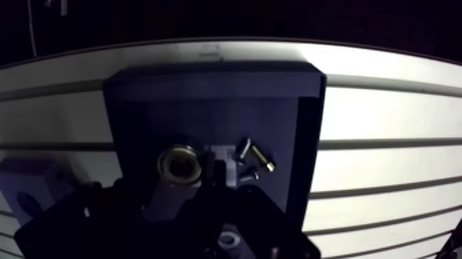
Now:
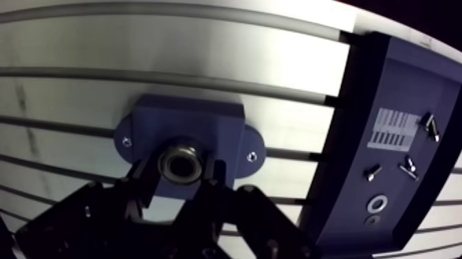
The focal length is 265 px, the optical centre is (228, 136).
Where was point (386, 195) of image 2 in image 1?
[236, 231]
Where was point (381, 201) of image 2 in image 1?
[229, 237]
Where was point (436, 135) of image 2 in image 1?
[268, 163]
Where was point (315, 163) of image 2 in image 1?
hidden
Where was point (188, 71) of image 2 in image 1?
[18, 140]
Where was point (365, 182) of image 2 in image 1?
hidden
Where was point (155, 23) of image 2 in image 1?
out of view
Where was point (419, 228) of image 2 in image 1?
[329, 256]
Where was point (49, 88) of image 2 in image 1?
out of view
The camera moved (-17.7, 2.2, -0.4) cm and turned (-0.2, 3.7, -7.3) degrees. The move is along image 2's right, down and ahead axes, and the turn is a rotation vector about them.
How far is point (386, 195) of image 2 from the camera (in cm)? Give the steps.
Match in image 1: (236, 231)
Lens distortion: too large to triangulate
Estimated depth: about 22.6 cm
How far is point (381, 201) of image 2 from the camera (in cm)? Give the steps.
Match in image 1: (229, 237)
Lens distortion: too large to triangulate
Estimated depth: about 22.9 cm
